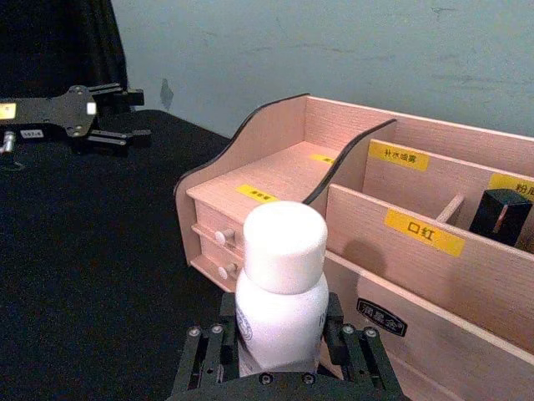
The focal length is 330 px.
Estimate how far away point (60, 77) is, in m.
0.82
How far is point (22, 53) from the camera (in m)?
0.75
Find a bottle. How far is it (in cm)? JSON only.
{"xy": [282, 287], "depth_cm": 12.4}
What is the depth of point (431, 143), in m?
0.30
